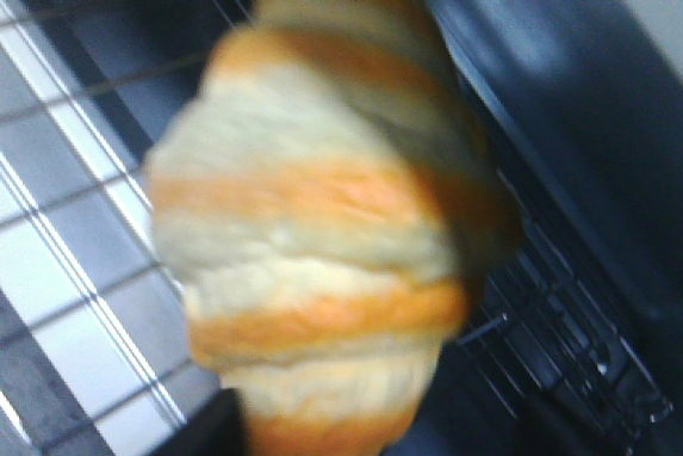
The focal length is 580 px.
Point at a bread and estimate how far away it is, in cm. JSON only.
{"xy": [335, 217], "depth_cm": 11.6}
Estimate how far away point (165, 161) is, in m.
0.125
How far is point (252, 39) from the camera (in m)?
0.130
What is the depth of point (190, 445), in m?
0.091
